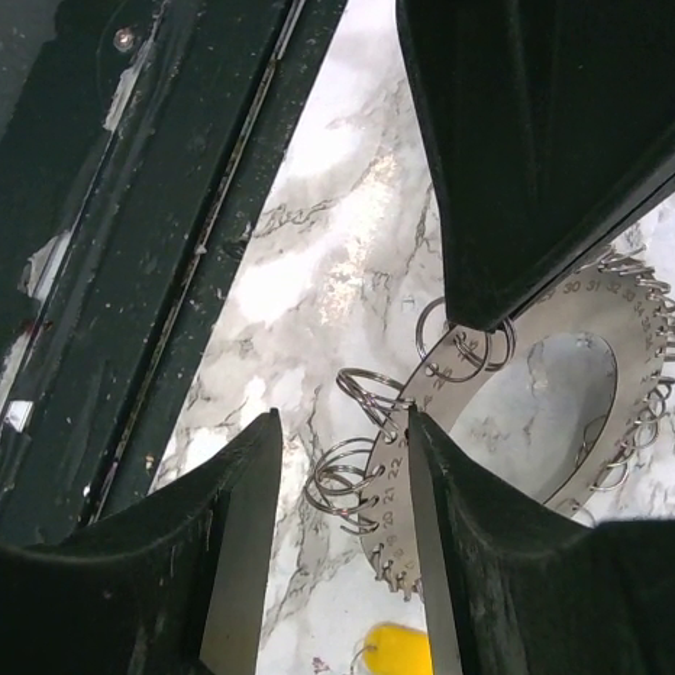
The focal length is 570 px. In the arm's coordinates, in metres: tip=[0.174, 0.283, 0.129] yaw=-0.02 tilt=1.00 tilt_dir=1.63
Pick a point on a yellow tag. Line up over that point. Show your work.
Yellow tag: at (396, 655)
Spot straight below the gripper: (383, 422)
Gap right in the picture ≈ 0.004 m
Gap up in the picture ≈ -0.102 m
Picture right, in the arm's axes = (cos(yaw), sin(yaw)) = (cos(-0.02), sin(-0.02)) = (1.000, -0.020)
Picture up, in the arm's axes = (-sin(yaw), cos(yaw)) = (0.020, 1.000)
Move = gap right * picture right + gap up * picture up = 0.004 * (1.000, -0.020) + (-0.102) * (0.020, 1.000) = (0.002, -0.102) m
New position = tip + move = (0.174, 0.283) + (0.002, -0.102) = (0.176, 0.181) m
Length of the move = sqrt(0.002^2 + (-0.102)^2) = 0.102 m
Lined up already (within 0.02 m)? 0.102 >= 0.02, so no
